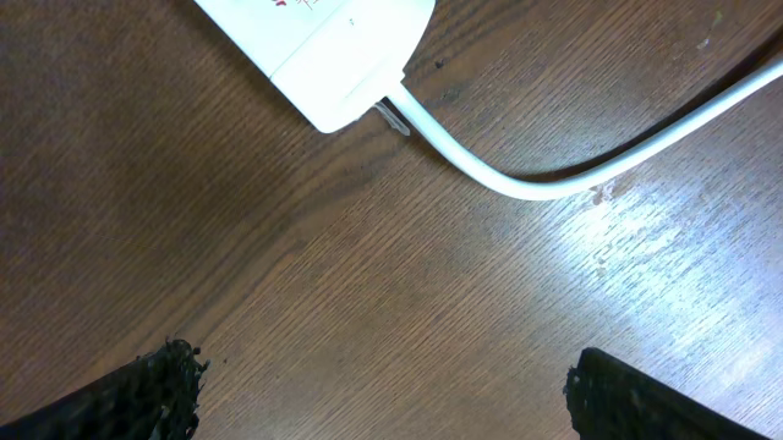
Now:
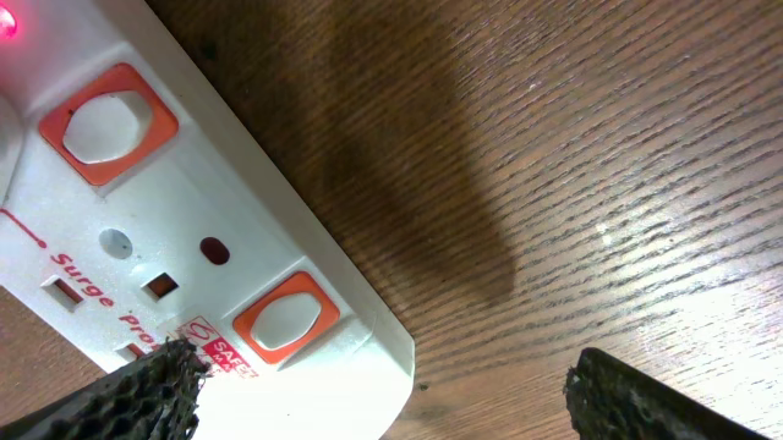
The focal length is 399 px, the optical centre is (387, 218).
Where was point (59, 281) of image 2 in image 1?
out of view
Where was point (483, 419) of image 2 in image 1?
[487, 93]
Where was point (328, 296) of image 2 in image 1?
out of view
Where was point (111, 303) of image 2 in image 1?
out of view
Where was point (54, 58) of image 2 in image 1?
out of view
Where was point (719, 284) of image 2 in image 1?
out of view
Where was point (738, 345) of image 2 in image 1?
out of view
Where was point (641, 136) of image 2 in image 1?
out of view
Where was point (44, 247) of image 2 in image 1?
out of view
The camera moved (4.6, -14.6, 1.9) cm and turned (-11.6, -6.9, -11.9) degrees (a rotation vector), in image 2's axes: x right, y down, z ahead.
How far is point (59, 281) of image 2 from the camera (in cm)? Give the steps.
Same point in image 1: out of view, so can't triangulate
Depth ≈ 9.2 cm
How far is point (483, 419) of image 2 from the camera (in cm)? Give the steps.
Same point in image 1: (487, 93)
Lens distortion: small
Corrected for the turn = (487, 93) rotated by (11.6, 6.9, 11.9) degrees = (587, 22)
Disparity in y = 22 - 419 = -397 px
Pixels from centre = 22 - 218 = -196 px
Depth = (focal length * move down - pixels from centre * move ahead) / disparity = (399 * (-14.6) - (-196) * 1.9) / (-397) = (-5825.4 - (-372.4)) / (-397) = -5453 / (-397) = 13.7 cm
